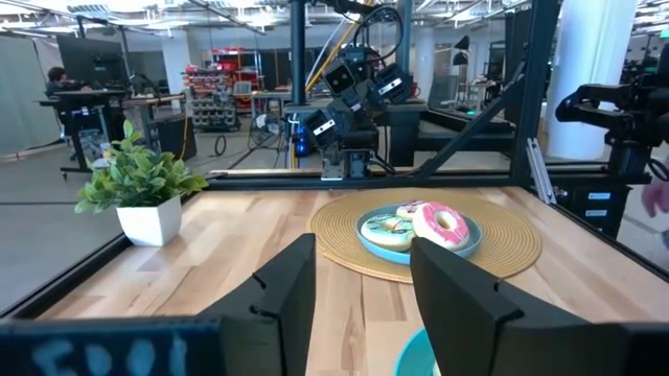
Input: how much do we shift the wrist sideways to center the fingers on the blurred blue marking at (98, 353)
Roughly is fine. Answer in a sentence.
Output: Centering the tool tip on the blurred blue marking at (98, 353) calls for a sideways translation of 0.03 m left.
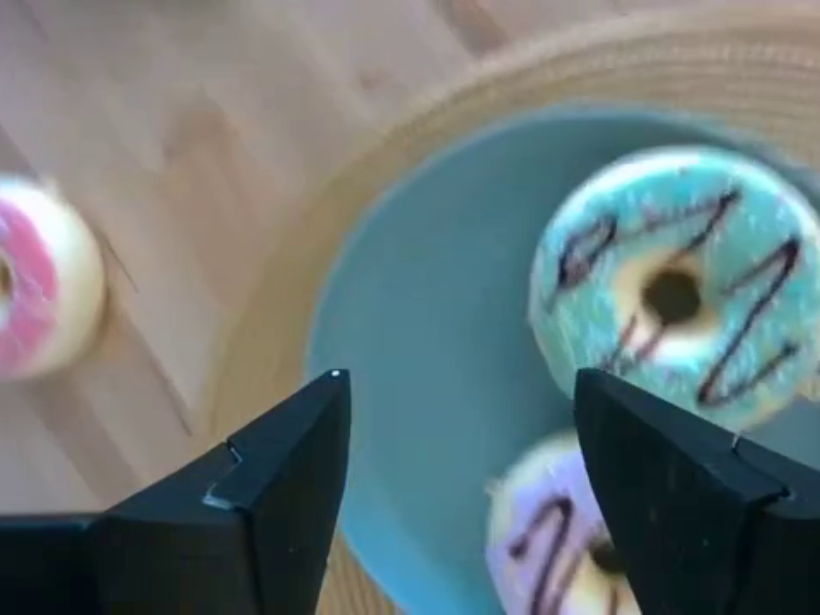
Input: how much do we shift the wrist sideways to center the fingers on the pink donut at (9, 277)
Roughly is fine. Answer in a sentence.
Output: Centering the tool tip on the pink donut at (9, 277) calls for a sideways translation of 0.18 m left.
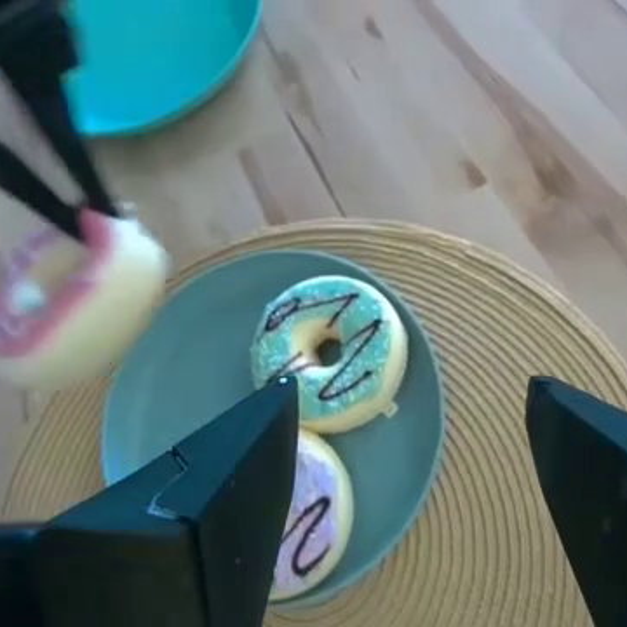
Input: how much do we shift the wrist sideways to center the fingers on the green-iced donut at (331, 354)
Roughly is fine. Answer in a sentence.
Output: Centering the tool tip on the green-iced donut at (331, 354) calls for a sideways translation of 0.03 m left.
